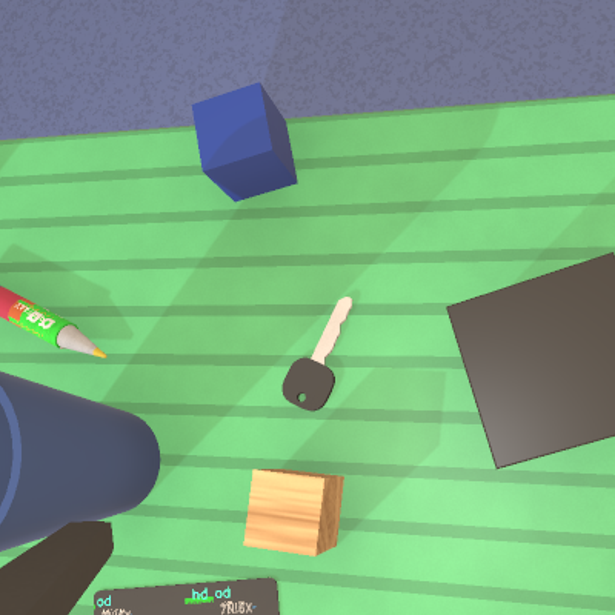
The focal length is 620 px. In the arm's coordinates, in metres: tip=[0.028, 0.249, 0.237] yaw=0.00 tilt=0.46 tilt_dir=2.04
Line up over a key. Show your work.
Key: pixel (314, 368)
Where the gripper would land: (459, 489)
Error right in the picture ≈ -0.061 m
Error up in the picture ≈ 0.050 m
Picture right, in the arm's axes = (cos(yaw), sin(yaw)) = (cos(0.00), sin(0.00)) = (1.000, 0.000)
Picture up, in the arm's axes = (-sin(yaw), cos(yaw)) = (0.000, 1.000)
Move = error right · picture right + error up · picture up = -0.061 · (1.000, 0.000) + 0.050 · (0.000, 1.000) = (-0.061, 0.050) m
New position = tip + move = (0.028, 0.249) + (-0.061, 0.050) = (-0.033, 0.299) m
Length of the move = √((-0.061)² + 0.050²) = 0.079 m
Already lined up (within 0.02 m)? 0.079 ≥ 0.02, so no
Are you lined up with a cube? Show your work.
Cube: pixel (558, 362)
Where the gripper would land: (459, 489)
Error right in the picture ≈ 0.036 m
Error up in the picture ≈ 0.043 m
Picture right, in the arm's axes = (cos(yaw), sin(yaw)) = (cos(0.00), sin(0.00)) = (1.000, 0.000)
Picture up, in the arm's axes = (-sin(yaw), cos(yaw)) = (0.000, 1.000)
Move = error right · picture right + error up · picture up = 0.036 · (1.000, 0.000) + 0.043 · (0.000, 1.000) = (0.036, 0.043) m
New position = tip + move = (0.028, 0.249) + (0.036, 0.043) = (0.064, 0.292) m
Length of the move = √(0.036² + 0.043²) = 0.056 m
Lined up (within 0.02 m)? 0.056 ≥ 0.02, so no
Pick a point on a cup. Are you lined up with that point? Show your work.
Cup: pixel (51, 460)
Where the gripper would land: (459, 489)
Error right in the picture ≈ -0.124 m
Error up in the picture ≈ 0.010 m
Picture right, in the arm's axes = (cos(yaw), sin(yaw)) = (cos(0.00), sin(0.00)) = (1.000, 0.000)
Picture up, in the arm's axes = (-sin(yaw), cos(yaw)) = (0.000, 1.000)
Move = error right · picture right + error up · picture up = -0.124 · (1.000, 0.000) + 0.010 · (0.000, 1.000) = (-0.124, 0.010) m
New position = tip + move = (0.028, 0.249) + (-0.124, 0.010) = (-0.096, 0.259) m
Length of the move = √((-0.124)² + 0.010²) = 0.124 m
Lined up (within 0.02 m)? 0.124 ≥ 0.02, so no
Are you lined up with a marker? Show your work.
Marker: pixel (26, 314)
Where the gripper would land: (459, 489)
Error right in the picture ≈ -0.197 m
Error up in the picture ≈ 0.076 m
Picture right, in the arm's axes = (cos(yaw), sin(yaw)) = (cos(0.00), sin(0.00)) = (1.000, 0.000)
Picture up, in the arm's axes = (-sin(yaw), cos(yaw)) = (0.000, 1.000)
Move = error right · picture right + error up · picture up = -0.197 · (1.000, 0.000) + 0.076 · (0.000, 1.000) = (-0.197, 0.076) m
New position = tip + move = (0.028, 0.249) + (-0.197, 0.076) = (-0.169, 0.325) m
Length of the move = √((-0.197)² + 0.076²) = 0.211 m
Lined up (within 0.02 m)? 0.211 ≥ 0.02, so no
